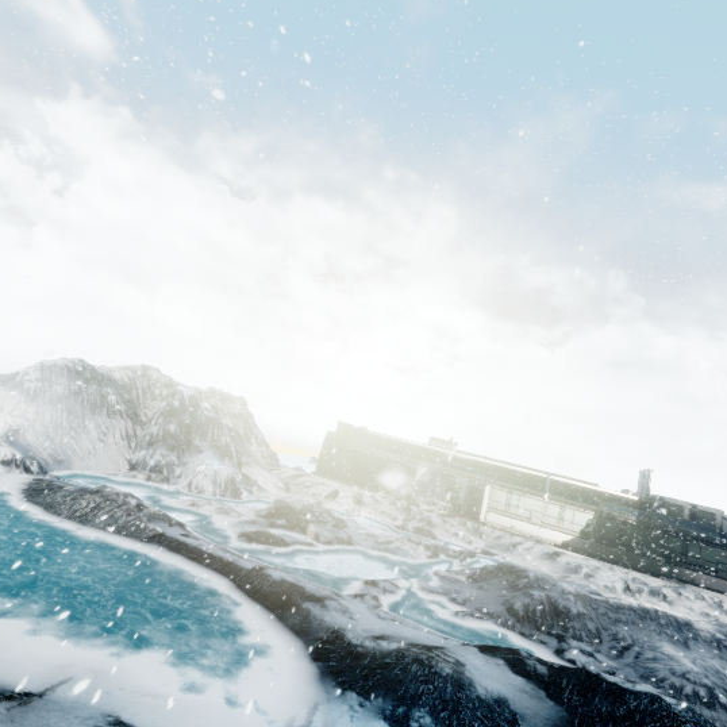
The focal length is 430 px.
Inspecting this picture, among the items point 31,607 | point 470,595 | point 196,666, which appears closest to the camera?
point 196,666

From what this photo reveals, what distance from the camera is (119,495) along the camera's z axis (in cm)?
1543

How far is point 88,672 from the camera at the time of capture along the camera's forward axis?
7227 mm

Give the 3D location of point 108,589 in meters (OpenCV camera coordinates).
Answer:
(-6.22, 5.59, 10.67)

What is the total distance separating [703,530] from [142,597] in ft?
104

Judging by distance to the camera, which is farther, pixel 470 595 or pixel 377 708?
pixel 470 595

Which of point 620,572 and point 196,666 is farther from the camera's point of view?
point 620,572

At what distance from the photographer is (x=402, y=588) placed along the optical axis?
50.7 feet

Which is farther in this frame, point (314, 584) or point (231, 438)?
point (231, 438)

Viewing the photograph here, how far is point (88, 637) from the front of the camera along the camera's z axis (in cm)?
846

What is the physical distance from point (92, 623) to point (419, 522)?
72.8 feet

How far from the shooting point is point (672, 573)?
2699cm

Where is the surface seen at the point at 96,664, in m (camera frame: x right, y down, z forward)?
(-4.60, 5.23, 7.54)

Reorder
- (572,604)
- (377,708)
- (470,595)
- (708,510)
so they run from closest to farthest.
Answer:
(377,708), (572,604), (470,595), (708,510)

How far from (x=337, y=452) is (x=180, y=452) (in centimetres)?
1448

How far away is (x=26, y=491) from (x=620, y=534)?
3246cm

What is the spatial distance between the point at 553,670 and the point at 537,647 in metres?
3.62

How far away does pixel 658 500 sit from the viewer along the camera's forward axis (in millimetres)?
29913

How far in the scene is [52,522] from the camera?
535 inches

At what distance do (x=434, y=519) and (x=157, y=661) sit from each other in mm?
23093

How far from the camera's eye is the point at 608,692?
913 centimetres

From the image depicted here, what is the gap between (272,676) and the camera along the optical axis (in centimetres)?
856

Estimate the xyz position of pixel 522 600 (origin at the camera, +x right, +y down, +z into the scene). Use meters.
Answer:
(5.55, 8.35, 15.07)
